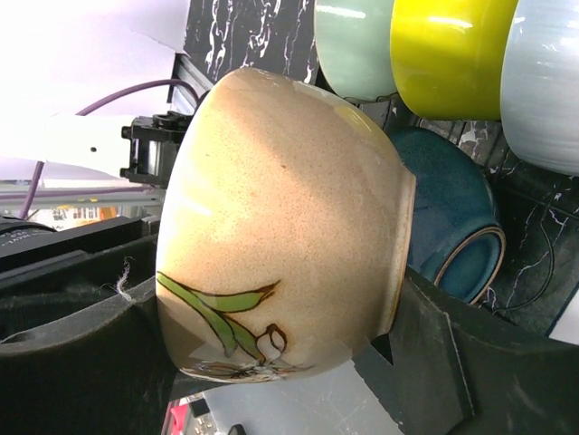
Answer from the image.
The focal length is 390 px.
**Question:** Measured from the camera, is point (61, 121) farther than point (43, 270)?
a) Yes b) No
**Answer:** a

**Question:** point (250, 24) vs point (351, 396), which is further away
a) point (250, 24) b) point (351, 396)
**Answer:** a

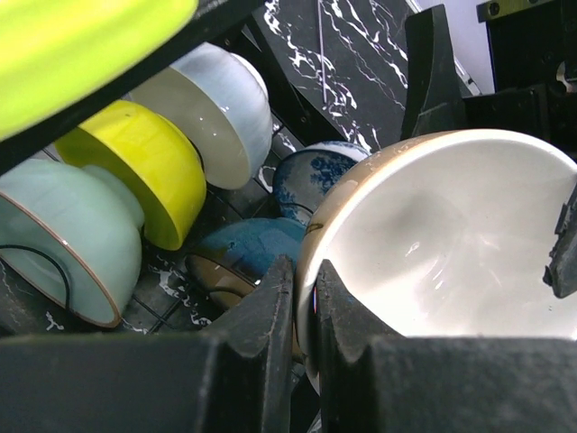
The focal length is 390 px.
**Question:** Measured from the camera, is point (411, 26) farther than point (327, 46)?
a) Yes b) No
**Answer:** b

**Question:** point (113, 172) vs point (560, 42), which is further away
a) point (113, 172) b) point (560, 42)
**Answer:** a

